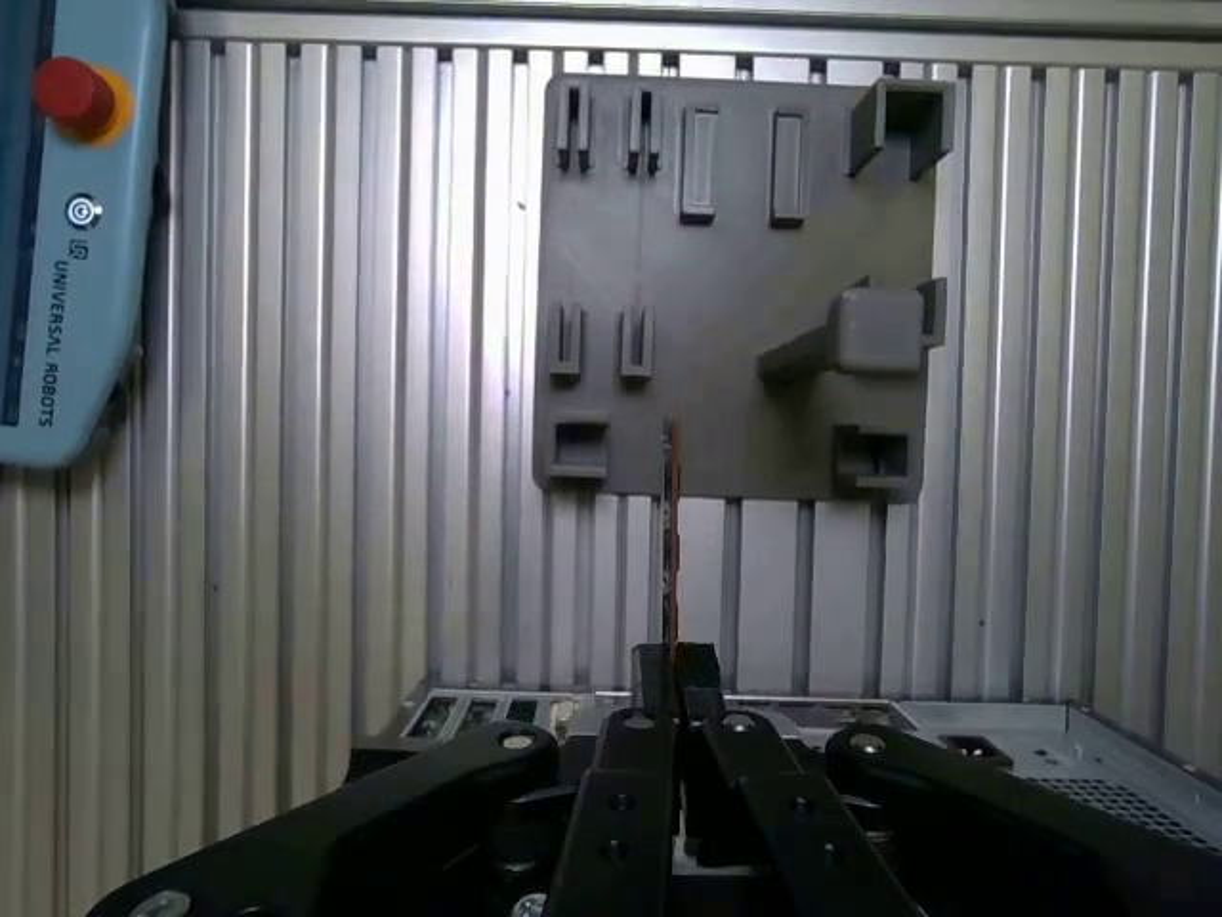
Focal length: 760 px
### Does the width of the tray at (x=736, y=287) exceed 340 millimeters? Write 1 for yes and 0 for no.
0

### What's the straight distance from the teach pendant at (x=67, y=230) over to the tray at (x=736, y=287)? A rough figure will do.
About 324 millimeters.

